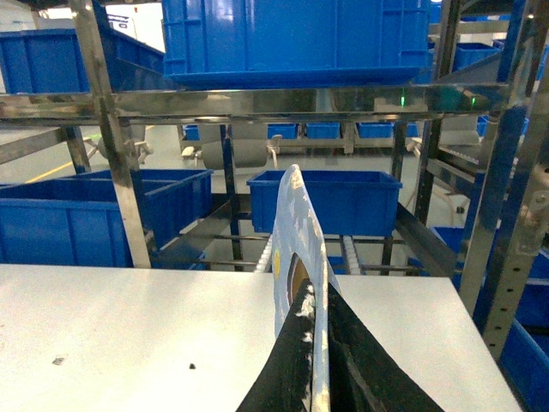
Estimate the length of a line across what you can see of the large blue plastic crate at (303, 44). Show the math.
True size ≈ 40.0 cm
Edge pixels: (166, 44), (425, 44)
Apparent size = 425 − 166 = 259 px
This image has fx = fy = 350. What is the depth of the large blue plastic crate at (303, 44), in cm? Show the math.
Depth = focal length × true size ÷ apparent size = 350 × 40.0 ÷ 259 = 54.1 cm
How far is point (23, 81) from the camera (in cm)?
89.3
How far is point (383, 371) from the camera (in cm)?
6.5
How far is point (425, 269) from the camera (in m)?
0.923
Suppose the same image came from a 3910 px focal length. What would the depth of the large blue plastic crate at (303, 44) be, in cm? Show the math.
Depth = focal length × true size ÷ apparent size = 3910 × 40.0 ÷ 259 = 603.9 cm
